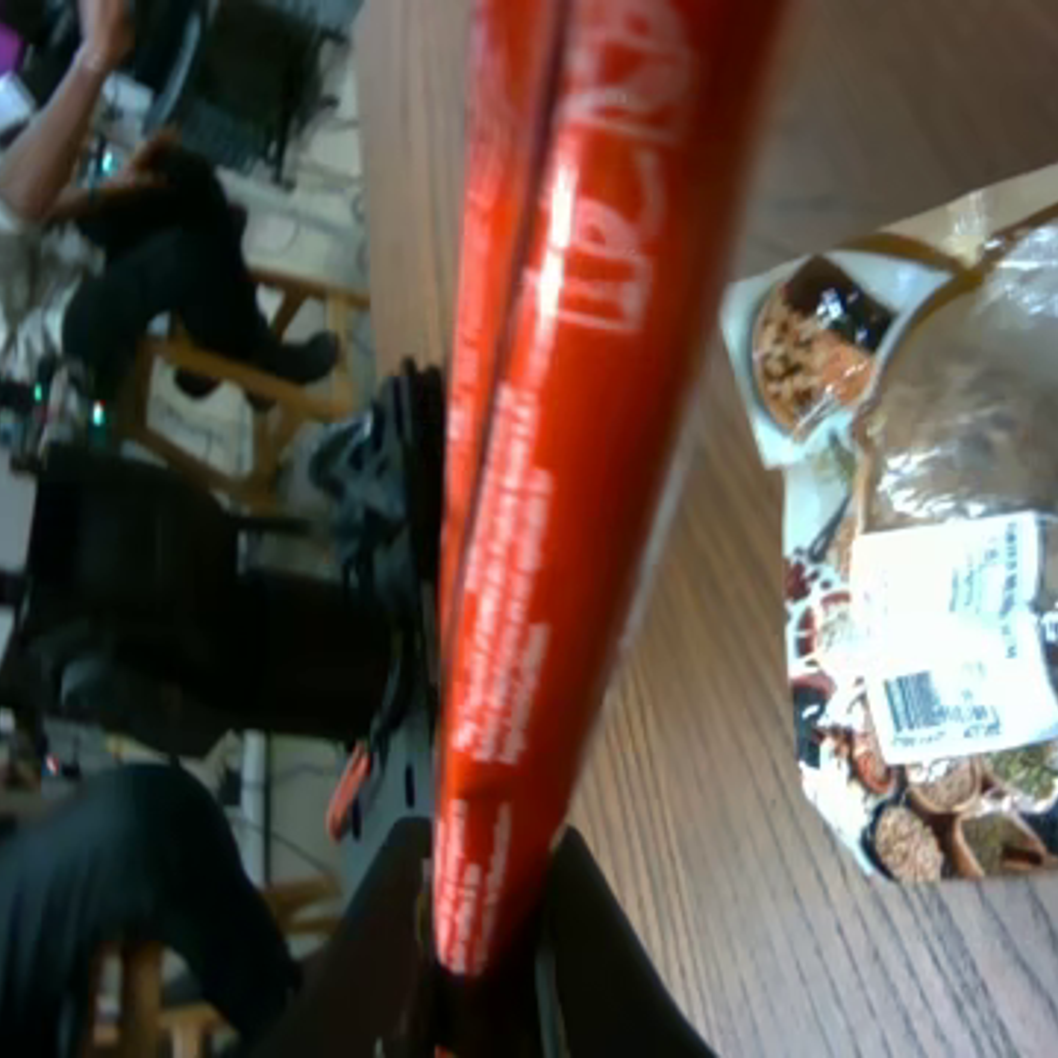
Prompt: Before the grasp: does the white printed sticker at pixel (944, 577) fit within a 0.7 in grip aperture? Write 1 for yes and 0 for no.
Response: 0

